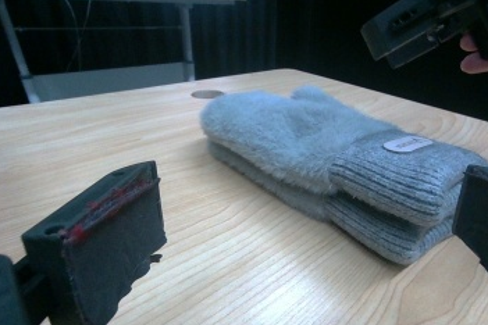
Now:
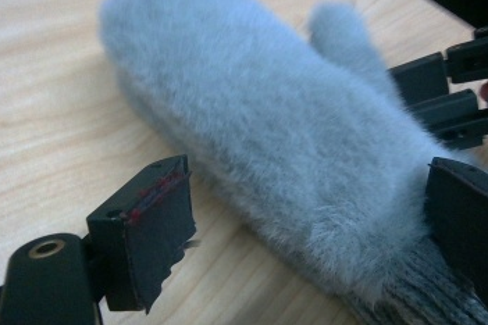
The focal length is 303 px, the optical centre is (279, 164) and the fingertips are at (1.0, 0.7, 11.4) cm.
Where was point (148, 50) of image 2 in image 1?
[218, 119]
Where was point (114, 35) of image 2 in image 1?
[206, 118]
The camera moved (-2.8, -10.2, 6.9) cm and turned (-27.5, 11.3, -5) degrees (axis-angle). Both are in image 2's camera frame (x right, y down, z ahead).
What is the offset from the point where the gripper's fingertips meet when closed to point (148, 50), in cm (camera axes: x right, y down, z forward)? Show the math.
Same point in image 1: (218, 119)
Lens distortion: small
Corrected for the turn = (218, 119) rotated by (27.5, -11.3, 5) degrees = (141, -77)
Parallax in y = -77 - 50 = -127 px
Pixels from centre = -77 - 164 = -241 px
Depth = (focal length · move down - pixels from centre · move ahead) / parallax = (303 · (-10.2) - (-241) · 6.9) / (-127) = (-3090.6 - (-1662.9)) / (-127) = -1427.7 / (-127) = 11.2 cm
Right of the camera = (x - centre x) · depth / focal length = (148 - 279) · 11.2 / 303 = -4.8 cm
Down from the camera = (y - centre y) · depth / focal length = (50 - 164) · 11.2 / 303 = -4.2 cm
From the fingertips = (right, down, depth) - fingertips = (-4.8, -4.2, 11.2) - (1.0, 0.7, 11.4) = (-5.8, -4.9, -0.2) cm
Is that point where the fingertips would close? no
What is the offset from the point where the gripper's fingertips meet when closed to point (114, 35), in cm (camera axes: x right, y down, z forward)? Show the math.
Same point in image 1: (206, 118)
Lens distortion: small
Corrected for the turn = (206, 118) rotated by (27.5, -11.3, 5) degrees = (124, -82)
Parallax in y = -82 - 35 = -117 px
Pixels from centre = -82 - 164 = -246 px
Depth = (focal length · move down - pixels from centre · move ahead) / parallax = (303 · (-10.2) - (-246) · 6.9) / (-117) = (-3090.6 - (-1697.4)) / (-117) = -1393.2 / (-117) = 11.9 cm
Right of the camera = (x - centre x) · depth / focal length = (114 - 279) · 11.9 / 303 = -6.5 cm
Down from the camera = (y - centre y) · depth / focal length = (35 - 164) · 11.9 / 303 = -5.1 cm
From the fingertips = (right, down, depth) - fingertips = (-6.5, -5.1, 11.9) - (1.0, 0.7, 11.4) = (-7.5, -5.8, 0.5) cm
Is that point where the fingertips would close? no
